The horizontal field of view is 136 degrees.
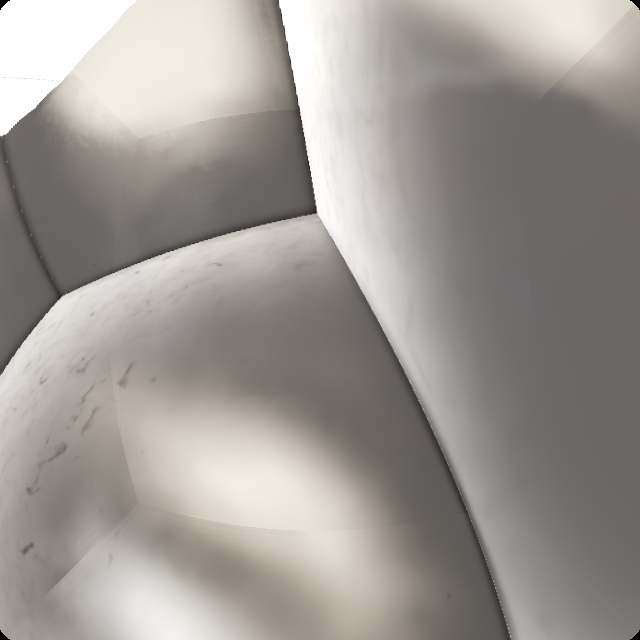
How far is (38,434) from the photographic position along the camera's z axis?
14.2 cm

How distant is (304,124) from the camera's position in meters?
0.343

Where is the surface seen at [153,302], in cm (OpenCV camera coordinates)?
(-21.3, -2.2, 29.7)

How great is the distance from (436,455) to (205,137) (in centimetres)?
50.3

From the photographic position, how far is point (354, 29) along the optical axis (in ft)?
0.260

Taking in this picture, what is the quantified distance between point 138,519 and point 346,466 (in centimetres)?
12.6

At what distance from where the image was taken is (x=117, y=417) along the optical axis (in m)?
0.160

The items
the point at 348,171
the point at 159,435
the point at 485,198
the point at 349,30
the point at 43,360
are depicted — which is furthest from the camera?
the point at 43,360

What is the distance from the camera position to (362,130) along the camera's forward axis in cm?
12.9

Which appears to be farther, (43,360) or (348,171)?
(43,360)

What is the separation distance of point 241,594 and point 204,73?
58.0 centimetres

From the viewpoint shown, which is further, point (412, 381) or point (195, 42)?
point (195, 42)

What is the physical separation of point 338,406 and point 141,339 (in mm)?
217

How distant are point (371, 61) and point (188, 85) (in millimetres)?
406

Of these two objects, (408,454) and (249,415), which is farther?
(249,415)

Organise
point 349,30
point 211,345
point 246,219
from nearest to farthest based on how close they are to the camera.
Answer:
point 349,30 < point 211,345 < point 246,219

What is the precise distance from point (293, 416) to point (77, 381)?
24.7 centimetres

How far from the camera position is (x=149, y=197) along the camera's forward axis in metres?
0.384

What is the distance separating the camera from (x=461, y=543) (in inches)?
3.07

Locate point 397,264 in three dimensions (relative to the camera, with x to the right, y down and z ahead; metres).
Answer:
(0.042, -0.030, 0.139)

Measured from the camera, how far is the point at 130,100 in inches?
10.45

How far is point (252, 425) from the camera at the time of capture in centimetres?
14.8

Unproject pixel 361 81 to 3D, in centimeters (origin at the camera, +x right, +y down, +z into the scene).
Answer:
(2.2, -12.7, 10.2)
